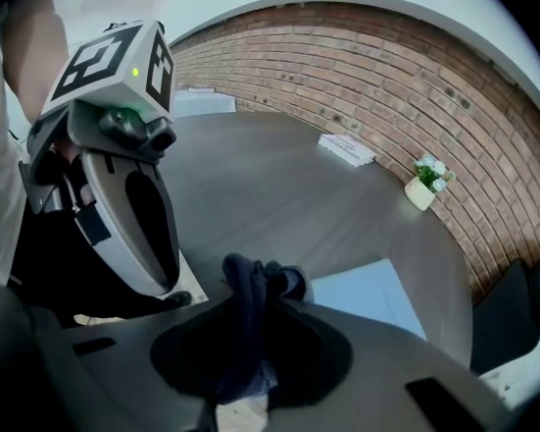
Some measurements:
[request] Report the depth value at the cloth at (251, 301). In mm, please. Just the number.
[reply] 88
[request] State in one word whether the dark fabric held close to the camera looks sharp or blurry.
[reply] Blurry
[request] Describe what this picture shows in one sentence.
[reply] A wide-angle view from a gripper holding dark fabric over a grey table with a light blue flat item, a white stack and a potted plant on it, with a brick wall behind and another gripper device at the left.
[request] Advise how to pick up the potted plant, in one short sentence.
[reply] Grip it gently by the pot rather than the flowers, and keep it upright.
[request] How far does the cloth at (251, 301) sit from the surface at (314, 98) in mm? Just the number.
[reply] 913
